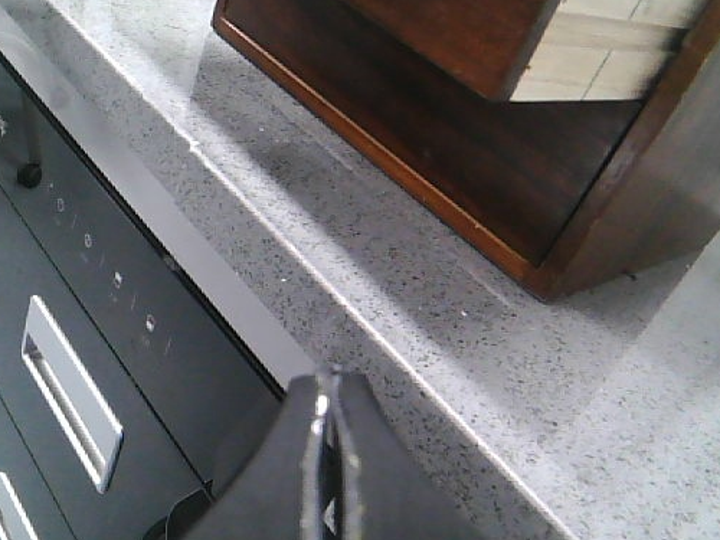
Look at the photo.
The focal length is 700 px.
1. I'm trying to tell which is farther from the camera, pixel (x=238, y=445) or pixel (x=270, y=9).
Pixel (x=270, y=9)
2. Checking: how far is pixel (x=293, y=272) from pixel (x=674, y=534)?
188 mm
3. What's the distance between pixel (x=270, y=9) and pixel (x=553, y=389)?
326 mm
4. Camera distance of pixel (x=293, y=272)?
336 mm
5. I'd like the distance from the camera to pixel (x=674, y=534).
277 mm
6. What distance separates pixel (x=10, y=398) from the camera?
690 mm
7. Taking depth into account, what's the distance between pixel (x=10, y=398) and pixel (x=238, y=445)?
390 mm
8. Distance from camera: which is greater, pixel (x=123, y=448) or pixel (x=553, y=389)?
Pixel (x=123, y=448)
